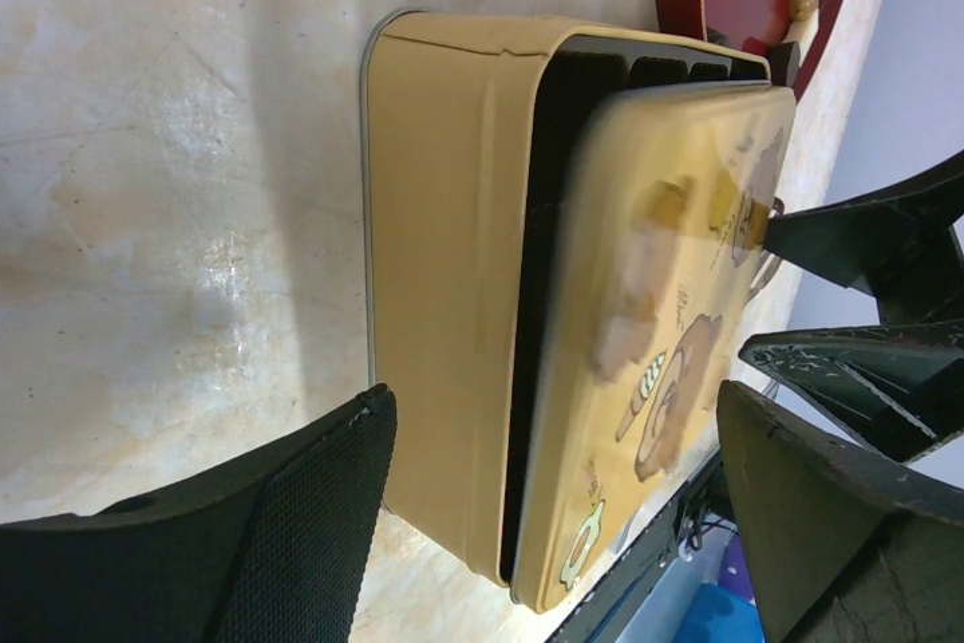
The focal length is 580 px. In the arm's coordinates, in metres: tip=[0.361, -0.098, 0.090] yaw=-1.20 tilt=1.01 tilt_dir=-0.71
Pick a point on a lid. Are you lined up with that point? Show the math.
Lid: at (663, 308)
Going straight down, the gripper lands at: (475, 364)
Gap right in the picture ≈ 0.053 m
Gap up in the picture ≈ 0.005 m
Picture right, in the arm's axes = (cos(yaw), sin(yaw)) = (cos(-1.20), sin(-1.20)) = (0.362, -0.932)
Picture up, in the arm's axes = (-sin(yaw), cos(yaw)) = (0.932, 0.362)
Move = gap right × picture right + gap up × picture up = 0.053 × (0.362, -0.932) + 0.005 × (0.932, 0.362) = (0.024, -0.048) m
Target = tip + move = (0.361, -0.098) + (0.024, -0.048) = (0.385, -0.146) m
Distance to move = √(0.024² + (-0.048)²) = 0.054 m
Lined up (within 0.02 m)? 0.054 ≥ 0.02, so no
